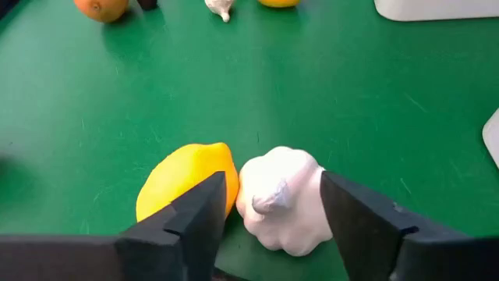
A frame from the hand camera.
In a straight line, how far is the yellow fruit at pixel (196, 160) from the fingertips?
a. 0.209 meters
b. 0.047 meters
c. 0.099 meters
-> b.
